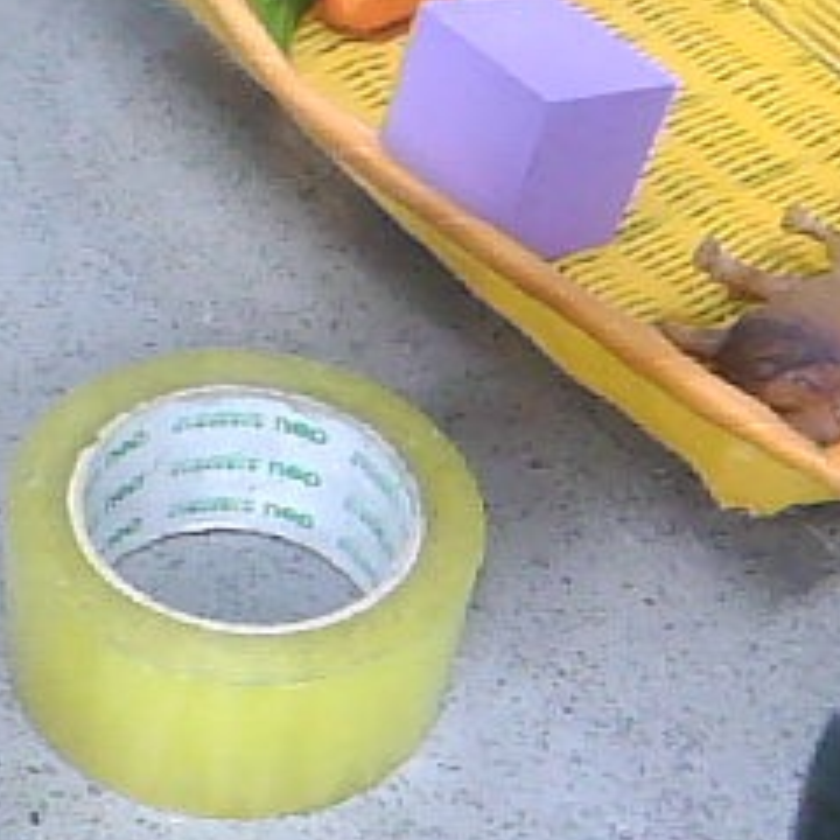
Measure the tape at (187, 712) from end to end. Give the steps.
Physical span ~ 10.2 cm
Edges: (8, 582), (470, 582)
Span in pixels = 470 - 8 = 462 px
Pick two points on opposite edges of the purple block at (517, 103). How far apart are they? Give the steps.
Physical span ~ 8.5 cm
Edges: (412, 36), (639, 181)
Span in pixels = sqrt((639 - 412)**2 + (181 - 36)**2) = 269 px
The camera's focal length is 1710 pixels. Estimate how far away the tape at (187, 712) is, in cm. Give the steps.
Depth = focal length * physical span / span in pixels = 1710 * 10.2 / 462 = 37.8 cm
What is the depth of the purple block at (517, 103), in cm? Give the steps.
Depth = focal length * physical span / span in pixels = 1710 * 8.5 / 269 = 54.0 cm
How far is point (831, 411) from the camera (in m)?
0.473
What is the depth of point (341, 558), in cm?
45.1
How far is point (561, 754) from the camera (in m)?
0.418
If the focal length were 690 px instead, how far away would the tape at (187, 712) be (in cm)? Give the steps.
Depth = focal length * physical span / span in pixels = 690 * 10.2 / 462 = 15.2 cm
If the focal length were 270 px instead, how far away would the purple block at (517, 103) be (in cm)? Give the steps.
Depth = focal length * physical span / span in pixels = 270 * 8.5 / 269 = 8.5 cm
